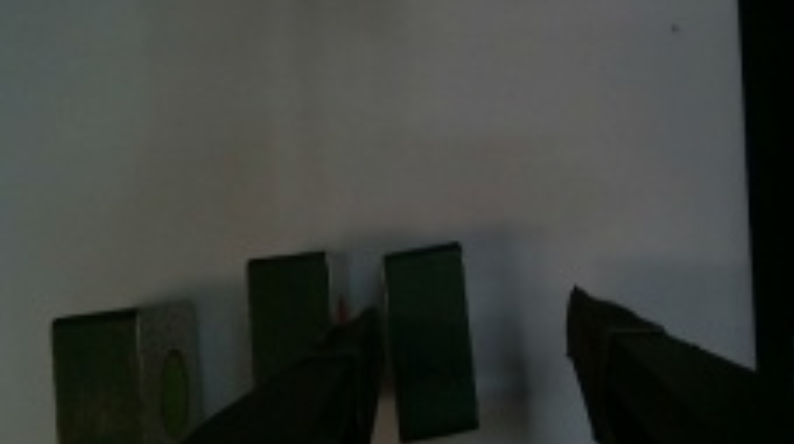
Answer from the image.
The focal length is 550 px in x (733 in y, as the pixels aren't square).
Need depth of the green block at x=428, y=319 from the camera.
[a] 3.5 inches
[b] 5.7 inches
b
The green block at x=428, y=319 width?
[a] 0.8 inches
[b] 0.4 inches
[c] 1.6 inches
a
